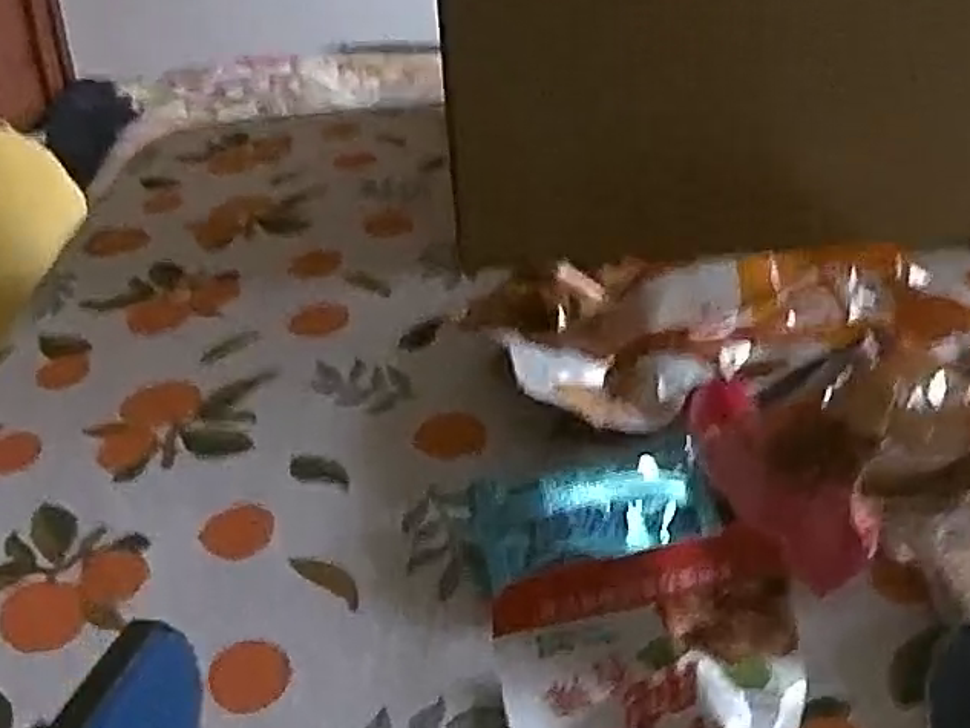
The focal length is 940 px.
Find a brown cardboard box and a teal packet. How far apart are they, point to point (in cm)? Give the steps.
Brown cardboard box: pixel (682, 55), depth ≈ 29.6 cm
Teal packet: pixel (632, 505), depth ≈ 22.6 cm
Difference across the image ≈ 13.8 cm
Depth difference = 29.6 − 22.6 = 7.0 cm
Straight-line distance = √(difference across the image² + depth difference²) = √(13.8² + 7.0²) = 15.5 cm
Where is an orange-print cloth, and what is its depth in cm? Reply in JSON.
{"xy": [232, 422], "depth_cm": 27.4}
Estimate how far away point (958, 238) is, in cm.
35.4
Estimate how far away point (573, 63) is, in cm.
29.5
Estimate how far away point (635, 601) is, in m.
0.20
